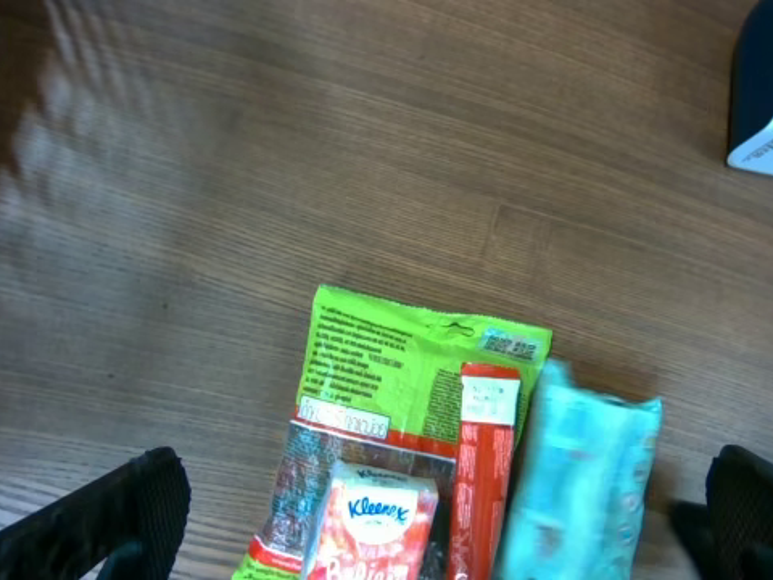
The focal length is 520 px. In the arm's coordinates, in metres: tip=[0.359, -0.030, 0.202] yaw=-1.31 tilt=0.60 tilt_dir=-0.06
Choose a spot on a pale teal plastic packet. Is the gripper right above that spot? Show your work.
Pale teal plastic packet: at (575, 508)
Where the gripper would land: (372, 391)
Gap right in the picture ~ 0.111 m
Gap up in the picture ~ -0.063 m
Picture right, in the arm's axes = (cos(yaw), sin(yaw)) = (cos(-1.31), sin(-1.31)) = (0.258, -0.966)
Picture up, in the arm's axes = (-sin(yaw), cos(yaw)) = (0.966, 0.258)
Move = gap right * picture right + gap up * picture up = 0.111 * (0.258, -0.966) + (-0.063) * (0.966, 0.258) = (-0.032, -0.123) m
Goal = tip + move = (0.359, -0.030) + (-0.032, -0.123) = (0.327, -0.153) m
Distance to move = sqrt((-0.032)**2 + (-0.123)**2) = 0.127 m
Lined up (within 0.02 m)? 0.127 >= 0.02, so no
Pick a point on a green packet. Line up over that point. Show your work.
Green packet: at (390, 348)
Where the gripper would land: (372, 391)
Gap right in the picture ~ 0.009 m
Gap up in the picture ~ 0.023 m
Picture right, in the arm's axes = (cos(yaw), sin(yaw)) = (cos(-1.31), sin(-1.31)) = (0.258, -0.966)
Picture up, in the arm's axes = (-sin(yaw), cos(yaw)) = (0.966, 0.258)
Move = gap right * picture right + gap up * picture up = 0.009 * (0.258, -0.966) + 0.023 * (0.966, 0.258) = (0.025, -0.003) m
Goal = tip + move = (0.359, -0.030) + (0.025, -0.003) = (0.384, -0.033) m
Distance to move = sqrt(0.025**2 + (-0.003)**2) = 0.025 m
Already lined up (within 0.02 m)? 0.025 >= 0.02, so no
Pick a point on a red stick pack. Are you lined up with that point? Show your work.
Red stick pack: at (490, 381)
Where the gripper would land: (372, 391)
Gap right in the picture ~ 0.064 m
Gap up in the picture ~ 0.006 m
Picture right, in the arm's axes = (cos(yaw), sin(yaw)) = (cos(-1.31), sin(-1.31)) = (0.258, -0.966)
Picture up, in the arm's axes = (-sin(yaw), cos(yaw)) = (0.966, 0.258)
Move = gap right * picture right + gap up * picture up = 0.064 * (0.258, -0.966) + 0.006 * (0.966, 0.258) = (0.022, -0.060) m
Goal = tip + move = (0.359, -0.030) + (0.022, -0.060) = (0.381, -0.090) m
Distance to move = sqrt(0.022**2 + (-0.060)**2) = 0.064 m
Lined up (within 0.02 m)? 0.064 >= 0.02, so no
